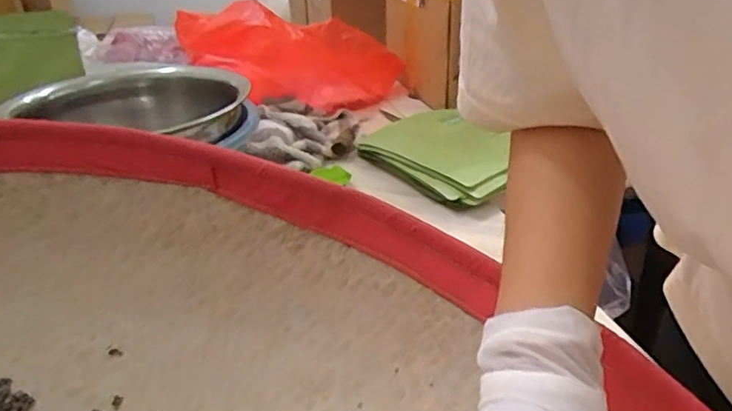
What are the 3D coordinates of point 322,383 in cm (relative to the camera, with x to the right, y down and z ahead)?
(-3.4, 14.1, 47.5)

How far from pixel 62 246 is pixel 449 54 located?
0.677 meters

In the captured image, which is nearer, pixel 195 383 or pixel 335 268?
pixel 195 383

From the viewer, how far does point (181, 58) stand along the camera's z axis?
65.96 inches

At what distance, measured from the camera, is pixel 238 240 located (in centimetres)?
55.8

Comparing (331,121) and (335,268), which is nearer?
(335,268)

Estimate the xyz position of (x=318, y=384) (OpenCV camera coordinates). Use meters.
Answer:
(-0.037, 0.142, 0.474)

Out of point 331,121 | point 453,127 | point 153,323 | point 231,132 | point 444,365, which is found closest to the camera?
point 444,365

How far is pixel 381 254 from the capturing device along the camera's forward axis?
0.528 m

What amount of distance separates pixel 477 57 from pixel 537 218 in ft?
0.352

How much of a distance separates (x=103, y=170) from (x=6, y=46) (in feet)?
1.485

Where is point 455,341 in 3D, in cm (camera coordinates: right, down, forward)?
(7.3, 11.0, 47.7)

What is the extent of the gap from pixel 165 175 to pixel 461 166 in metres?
0.449

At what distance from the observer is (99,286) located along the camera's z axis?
1.738ft

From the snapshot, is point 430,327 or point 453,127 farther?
point 453,127

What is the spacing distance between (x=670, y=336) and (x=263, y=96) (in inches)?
28.49

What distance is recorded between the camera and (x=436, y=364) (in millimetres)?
470

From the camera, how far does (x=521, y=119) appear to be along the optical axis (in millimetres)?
353

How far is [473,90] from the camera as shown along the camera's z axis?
1.206ft

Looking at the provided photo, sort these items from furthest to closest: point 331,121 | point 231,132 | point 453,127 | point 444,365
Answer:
1. point 331,121
2. point 453,127
3. point 231,132
4. point 444,365

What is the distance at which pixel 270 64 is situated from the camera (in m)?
0.999

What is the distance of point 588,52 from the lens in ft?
0.781

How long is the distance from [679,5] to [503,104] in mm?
158
